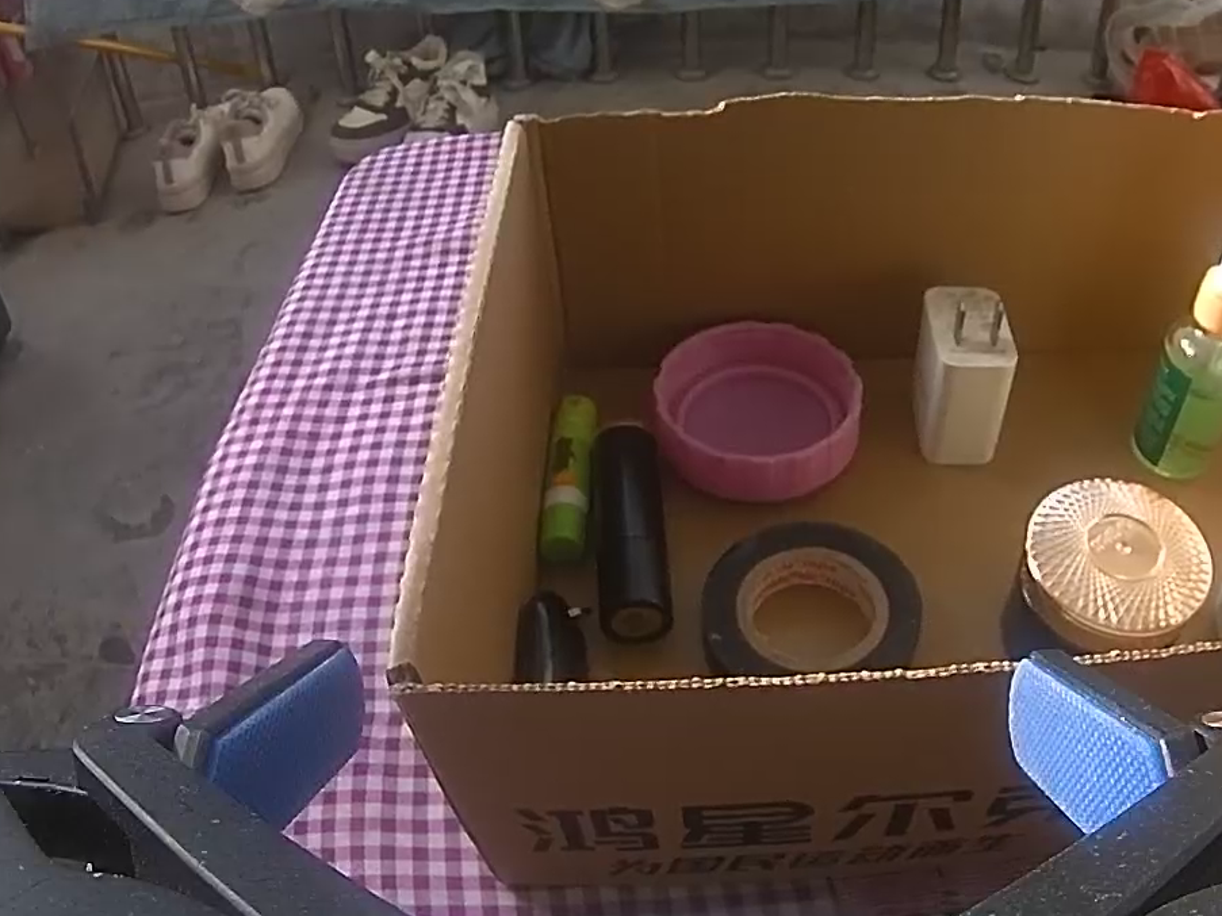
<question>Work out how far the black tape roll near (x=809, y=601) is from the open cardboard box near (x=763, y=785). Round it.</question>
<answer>Estimated: 10 cm.</answer>
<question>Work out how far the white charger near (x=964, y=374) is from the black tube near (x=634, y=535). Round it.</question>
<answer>Estimated: 11 cm.</answer>
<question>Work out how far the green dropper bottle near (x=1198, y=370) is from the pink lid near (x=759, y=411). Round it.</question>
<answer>Estimated: 14 cm.</answer>
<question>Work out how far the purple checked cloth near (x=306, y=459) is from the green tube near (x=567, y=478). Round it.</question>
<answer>Estimated: 12 cm.</answer>
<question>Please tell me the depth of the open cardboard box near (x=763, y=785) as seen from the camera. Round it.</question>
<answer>I'd estimate 19 cm.</answer>
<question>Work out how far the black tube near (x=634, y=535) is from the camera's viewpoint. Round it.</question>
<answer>Its depth is about 29 cm.</answer>
